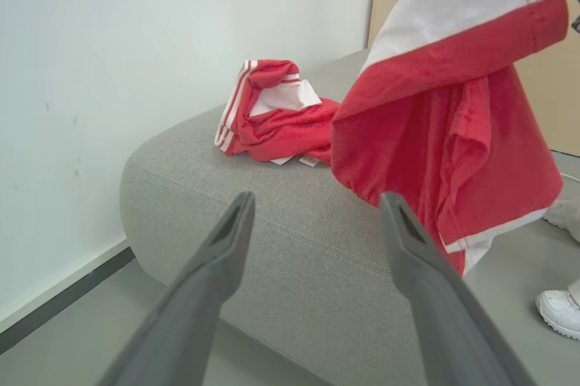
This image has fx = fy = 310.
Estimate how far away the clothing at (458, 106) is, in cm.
22.5
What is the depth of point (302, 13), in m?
1.002
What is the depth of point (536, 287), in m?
0.740
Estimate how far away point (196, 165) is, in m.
0.460
